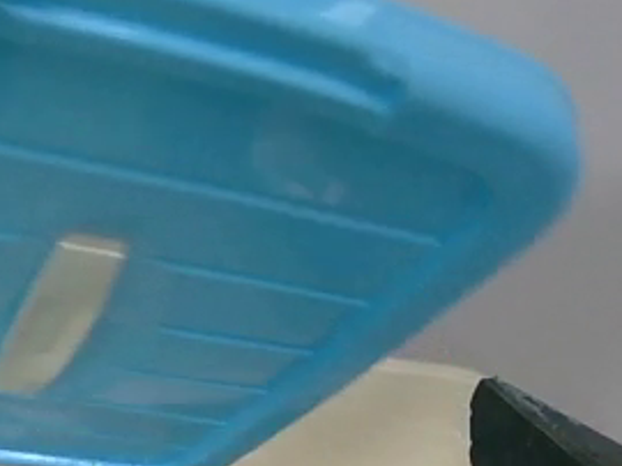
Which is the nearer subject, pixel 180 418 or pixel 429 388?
pixel 180 418

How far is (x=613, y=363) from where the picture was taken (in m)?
0.775

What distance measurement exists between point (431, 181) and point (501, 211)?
22 mm

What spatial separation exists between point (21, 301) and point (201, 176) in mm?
86

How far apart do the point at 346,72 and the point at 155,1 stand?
4.5 centimetres

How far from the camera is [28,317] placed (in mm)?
287

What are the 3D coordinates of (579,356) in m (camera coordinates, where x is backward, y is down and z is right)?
(-0.790, 0.106, 0.227)

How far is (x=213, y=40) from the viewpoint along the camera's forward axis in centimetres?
19.0

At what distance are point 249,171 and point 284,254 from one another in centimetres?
4.1

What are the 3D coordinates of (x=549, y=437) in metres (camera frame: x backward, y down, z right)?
(-0.117, 0.026, 0.030)

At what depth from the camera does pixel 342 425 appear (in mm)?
680

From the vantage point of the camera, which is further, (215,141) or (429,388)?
(429,388)

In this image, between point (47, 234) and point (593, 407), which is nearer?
point (47, 234)

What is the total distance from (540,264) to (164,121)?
23.86 inches

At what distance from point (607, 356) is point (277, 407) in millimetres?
501

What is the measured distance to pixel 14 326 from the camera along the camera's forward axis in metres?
0.292

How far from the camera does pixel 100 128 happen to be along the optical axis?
21.3 centimetres

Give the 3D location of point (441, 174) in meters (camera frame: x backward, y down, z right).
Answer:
(-0.234, -0.014, 0.032)

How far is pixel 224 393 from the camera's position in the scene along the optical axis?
1.131 ft

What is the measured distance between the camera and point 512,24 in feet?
2.296

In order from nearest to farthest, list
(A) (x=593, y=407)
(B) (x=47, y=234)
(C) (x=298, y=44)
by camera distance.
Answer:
(C) (x=298, y=44) → (B) (x=47, y=234) → (A) (x=593, y=407)

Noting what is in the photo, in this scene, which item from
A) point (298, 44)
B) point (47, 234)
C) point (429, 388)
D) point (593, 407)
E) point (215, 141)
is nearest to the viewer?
point (298, 44)

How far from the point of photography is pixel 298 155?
0.227m
